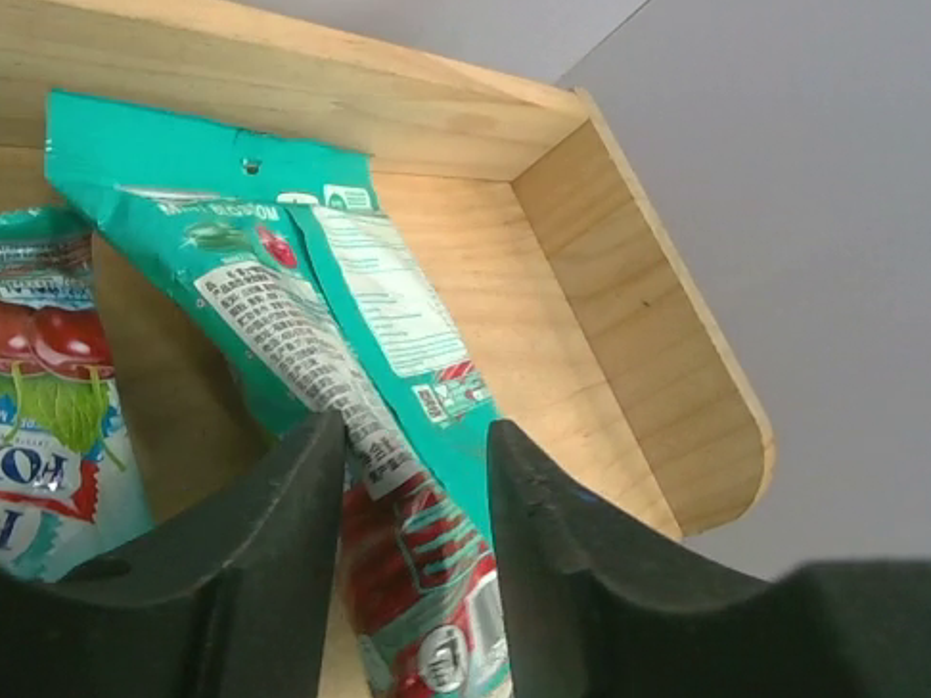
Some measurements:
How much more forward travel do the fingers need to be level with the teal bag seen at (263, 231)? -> approximately 6.8 centimetres
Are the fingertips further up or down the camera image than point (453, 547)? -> up
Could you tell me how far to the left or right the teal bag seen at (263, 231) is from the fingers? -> left: 4.0 centimetres
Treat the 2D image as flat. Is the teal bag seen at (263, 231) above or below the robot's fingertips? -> above
